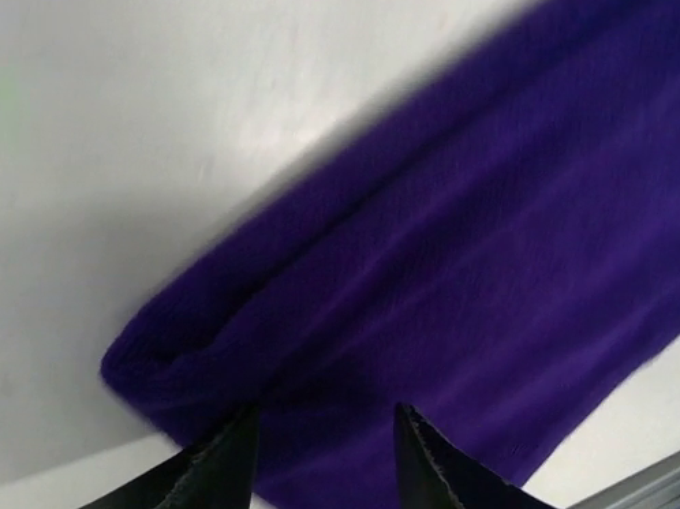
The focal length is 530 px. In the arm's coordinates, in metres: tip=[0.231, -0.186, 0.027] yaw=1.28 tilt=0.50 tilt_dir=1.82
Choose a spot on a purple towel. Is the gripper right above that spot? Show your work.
Purple towel: pixel (515, 239)
Where the gripper would land: (313, 389)
Error right in the image ≈ 0.067 m
Error up in the image ≈ 0.035 m
Image right, in the arm's axes = (cos(yaw), sin(yaw)) = (cos(1.28), sin(1.28)) = (0.287, 0.958)
Image up, in the arm's axes = (-sin(yaw), cos(yaw)) = (-0.958, 0.287)
Move = error right · image right + error up · image up = 0.067 · (0.287, 0.958) + 0.035 · (-0.958, 0.287) = (-0.014, 0.074) m
New position = tip + move = (0.231, -0.186) + (-0.014, 0.074) = (0.217, -0.112) m
Distance to move = √((-0.014)² + 0.074²) = 0.075 m
Lined up (within 0.02 m)? 0.075 ≥ 0.02, so no
